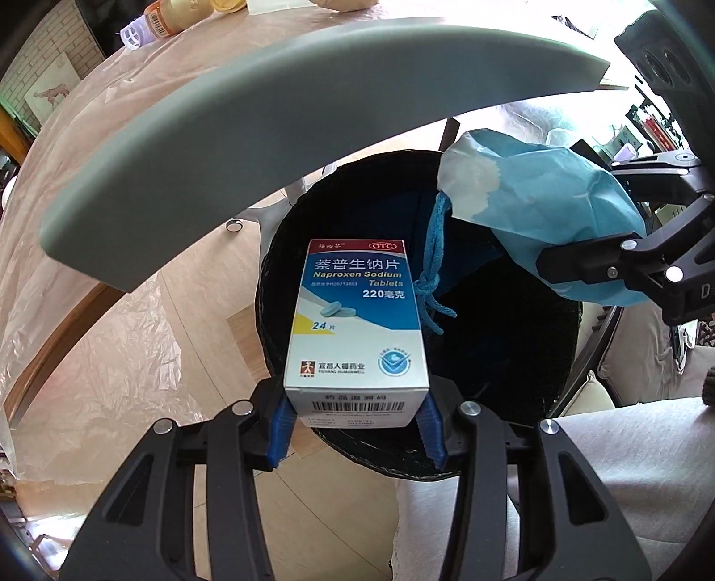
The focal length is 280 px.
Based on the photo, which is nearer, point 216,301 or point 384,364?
point 384,364

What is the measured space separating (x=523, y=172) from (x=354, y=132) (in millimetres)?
64

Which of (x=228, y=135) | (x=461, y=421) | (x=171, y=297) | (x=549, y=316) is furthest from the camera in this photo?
(x=171, y=297)

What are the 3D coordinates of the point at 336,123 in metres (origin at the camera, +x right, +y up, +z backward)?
(-0.005, 0.045, -0.063)

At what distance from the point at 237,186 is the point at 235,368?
0.808 meters

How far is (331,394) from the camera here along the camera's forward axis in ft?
0.247

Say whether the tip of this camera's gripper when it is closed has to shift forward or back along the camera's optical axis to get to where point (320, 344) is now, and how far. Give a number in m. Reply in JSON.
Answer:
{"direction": "back", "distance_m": 0.047}

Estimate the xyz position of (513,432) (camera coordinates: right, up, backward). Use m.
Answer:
(0.047, -0.041, -0.064)

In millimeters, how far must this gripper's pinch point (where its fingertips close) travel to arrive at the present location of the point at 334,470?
764

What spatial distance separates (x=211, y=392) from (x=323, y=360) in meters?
0.830

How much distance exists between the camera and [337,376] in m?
0.076

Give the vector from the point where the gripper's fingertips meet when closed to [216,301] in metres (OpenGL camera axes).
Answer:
(-0.451, 0.005, -0.683)

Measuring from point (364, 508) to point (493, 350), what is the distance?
2.528ft

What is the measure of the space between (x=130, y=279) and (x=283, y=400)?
0.062 metres

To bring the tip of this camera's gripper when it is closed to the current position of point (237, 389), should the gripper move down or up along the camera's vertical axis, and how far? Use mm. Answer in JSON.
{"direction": "down", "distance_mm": 256}

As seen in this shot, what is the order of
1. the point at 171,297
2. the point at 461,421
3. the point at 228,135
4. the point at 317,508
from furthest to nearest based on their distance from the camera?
1. the point at 171,297
2. the point at 317,508
3. the point at 461,421
4. the point at 228,135

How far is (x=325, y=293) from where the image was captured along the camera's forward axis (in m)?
0.100

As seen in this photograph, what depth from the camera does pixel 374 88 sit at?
57mm

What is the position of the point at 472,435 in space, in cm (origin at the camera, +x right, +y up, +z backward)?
(3.2, -3.9, -6.3)

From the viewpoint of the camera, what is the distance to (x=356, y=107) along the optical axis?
0.199ft

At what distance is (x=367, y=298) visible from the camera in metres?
0.097

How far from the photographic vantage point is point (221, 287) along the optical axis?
0.826 meters

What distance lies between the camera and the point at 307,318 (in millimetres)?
92

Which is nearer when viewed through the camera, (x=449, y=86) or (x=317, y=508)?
(x=449, y=86)

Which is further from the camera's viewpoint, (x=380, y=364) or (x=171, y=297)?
(x=171, y=297)

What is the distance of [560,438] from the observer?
0.054 m

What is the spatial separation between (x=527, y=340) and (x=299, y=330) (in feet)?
0.637
